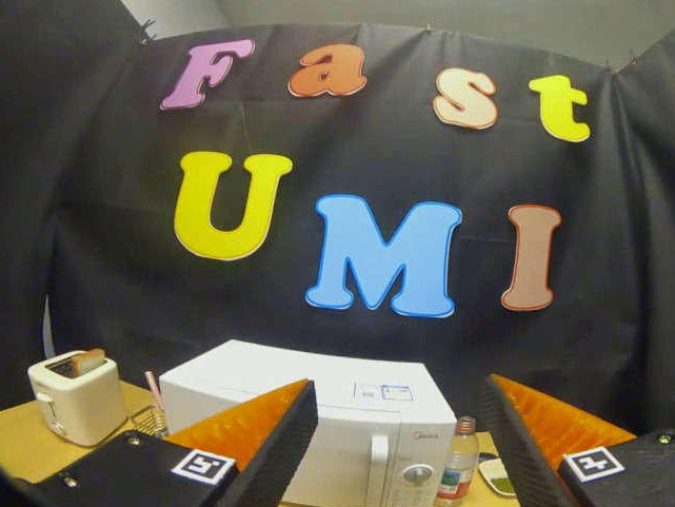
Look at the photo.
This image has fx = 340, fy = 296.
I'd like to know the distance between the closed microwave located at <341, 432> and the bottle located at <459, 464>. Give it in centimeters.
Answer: roughly 17.9 cm
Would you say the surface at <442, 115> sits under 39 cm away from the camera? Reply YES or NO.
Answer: NO
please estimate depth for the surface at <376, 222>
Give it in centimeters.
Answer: 74.0 cm or so.
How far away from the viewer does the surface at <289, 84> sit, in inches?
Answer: Depth: 32.6 in.
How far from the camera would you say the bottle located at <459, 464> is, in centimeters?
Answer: Somewhere near 36.1 cm.
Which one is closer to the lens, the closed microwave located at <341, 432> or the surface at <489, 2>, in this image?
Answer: It's the closed microwave located at <341, 432>.
